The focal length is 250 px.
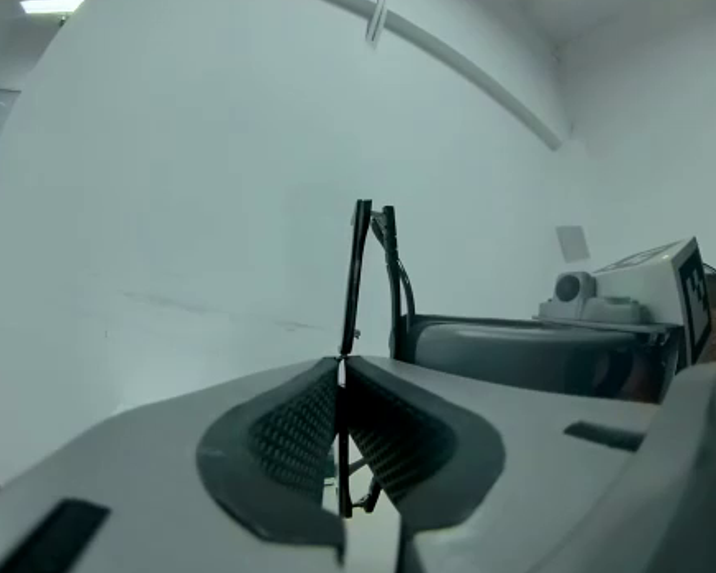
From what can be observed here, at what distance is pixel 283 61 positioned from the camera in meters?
0.510

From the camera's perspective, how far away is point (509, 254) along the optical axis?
3.211 feet

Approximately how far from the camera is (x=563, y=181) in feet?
4.005

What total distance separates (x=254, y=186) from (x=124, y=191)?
0.324m

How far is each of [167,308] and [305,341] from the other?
0.351m

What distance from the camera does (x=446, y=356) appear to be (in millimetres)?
92

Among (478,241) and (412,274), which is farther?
(478,241)

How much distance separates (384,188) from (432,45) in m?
0.697

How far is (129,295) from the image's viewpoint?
452 millimetres

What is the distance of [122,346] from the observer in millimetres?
457

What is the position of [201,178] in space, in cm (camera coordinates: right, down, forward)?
(-37.2, -24.6, 48.5)

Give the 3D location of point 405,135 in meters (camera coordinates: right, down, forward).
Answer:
(0.164, -0.480, 0.706)

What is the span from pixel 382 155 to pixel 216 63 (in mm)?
555

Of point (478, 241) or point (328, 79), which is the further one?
point (478, 241)

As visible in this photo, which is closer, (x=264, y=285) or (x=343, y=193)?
(x=264, y=285)

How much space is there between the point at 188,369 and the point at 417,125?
991mm

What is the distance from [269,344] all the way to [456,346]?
59.3cm

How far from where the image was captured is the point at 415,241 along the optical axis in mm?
759

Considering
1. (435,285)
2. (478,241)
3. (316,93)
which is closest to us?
(316,93)

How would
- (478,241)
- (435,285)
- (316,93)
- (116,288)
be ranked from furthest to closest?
(478,241) → (435,285) → (316,93) → (116,288)

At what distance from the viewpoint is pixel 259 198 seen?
55.1cm

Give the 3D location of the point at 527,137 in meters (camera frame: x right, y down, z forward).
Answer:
(0.909, -0.729, 1.023)

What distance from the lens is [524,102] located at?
91.1 centimetres
